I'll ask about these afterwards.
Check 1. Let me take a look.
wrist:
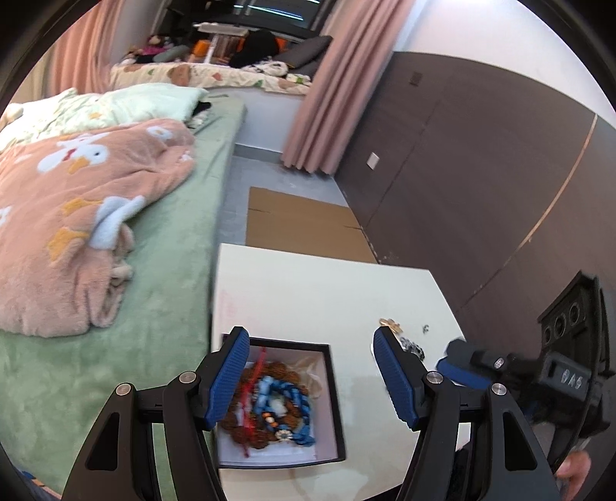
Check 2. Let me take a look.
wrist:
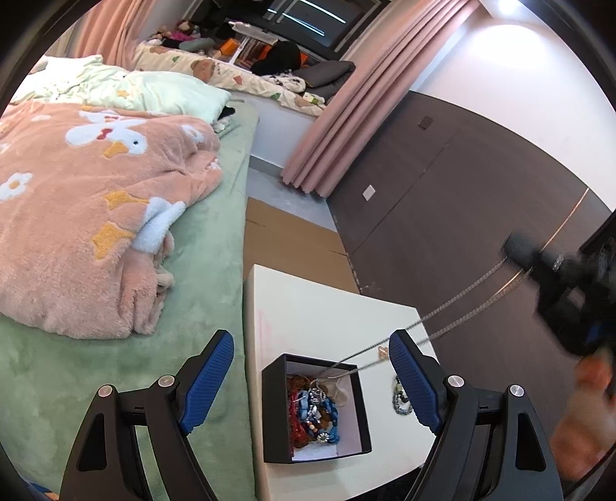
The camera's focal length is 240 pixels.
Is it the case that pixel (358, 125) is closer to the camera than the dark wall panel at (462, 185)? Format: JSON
{"value": false}
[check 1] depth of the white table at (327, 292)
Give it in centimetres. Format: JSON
{"value_cm": 35.3}
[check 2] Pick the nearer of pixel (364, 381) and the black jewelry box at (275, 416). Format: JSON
{"value": "black jewelry box at (275, 416)"}
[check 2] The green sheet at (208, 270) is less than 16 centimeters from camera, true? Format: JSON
{"value": false}
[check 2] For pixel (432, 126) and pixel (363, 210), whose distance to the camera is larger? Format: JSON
{"value": "pixel (363, 210)"}
